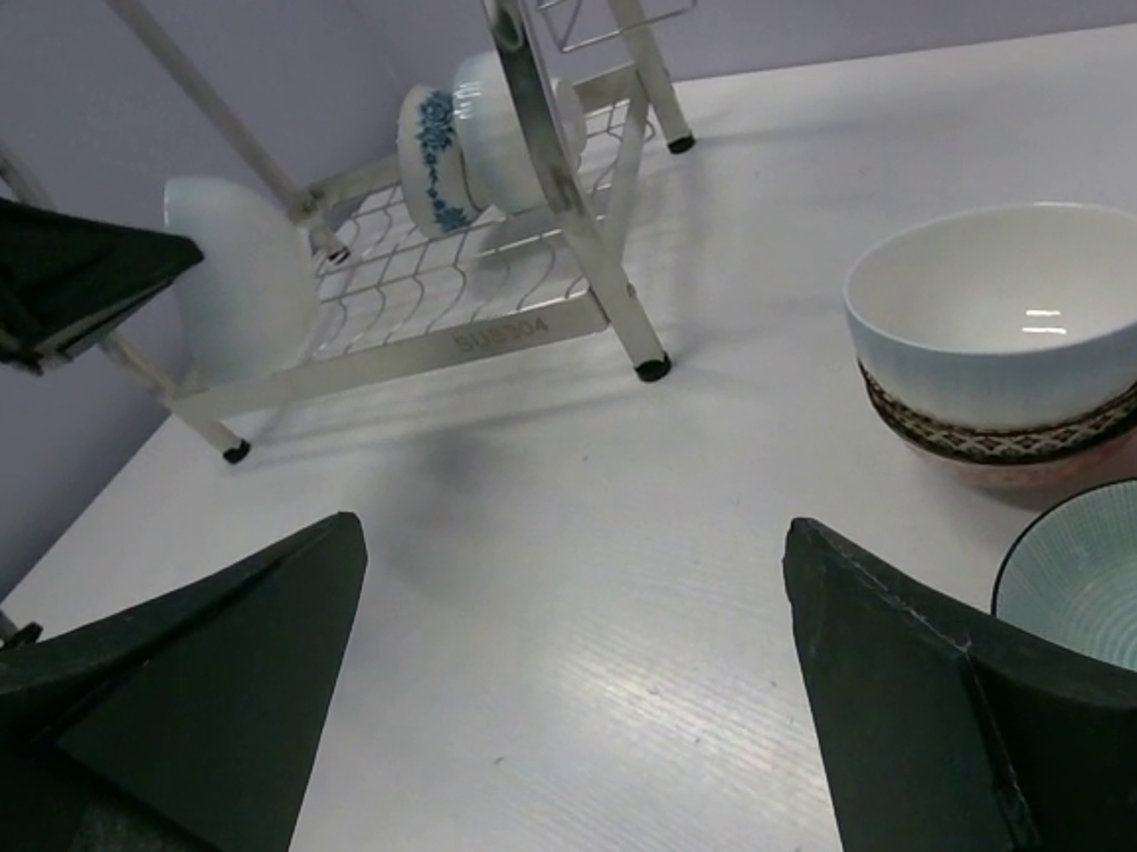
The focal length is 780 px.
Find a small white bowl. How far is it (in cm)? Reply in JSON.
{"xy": [443, 208], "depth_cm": 59.5}
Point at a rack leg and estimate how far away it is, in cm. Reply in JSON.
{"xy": [617, 4], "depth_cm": 56.9}
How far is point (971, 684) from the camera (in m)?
0.075
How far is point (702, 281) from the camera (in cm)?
53.2
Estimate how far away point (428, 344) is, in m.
0.500
